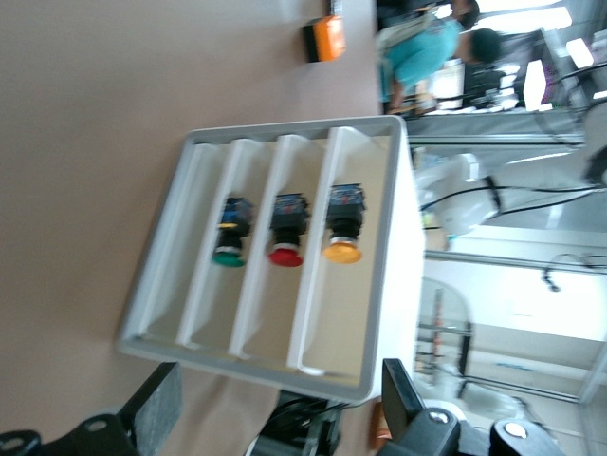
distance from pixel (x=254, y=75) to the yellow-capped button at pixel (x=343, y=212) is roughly 0.387 meters
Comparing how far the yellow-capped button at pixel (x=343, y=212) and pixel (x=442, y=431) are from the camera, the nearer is pixel (x=442, y=431).
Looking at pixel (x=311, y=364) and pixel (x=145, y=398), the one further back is pixel (x=311, y=364).
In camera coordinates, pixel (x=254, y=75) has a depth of 0.639 meters.
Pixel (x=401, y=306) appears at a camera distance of 0.418 meters.
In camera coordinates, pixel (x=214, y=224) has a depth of 0.419 meters.
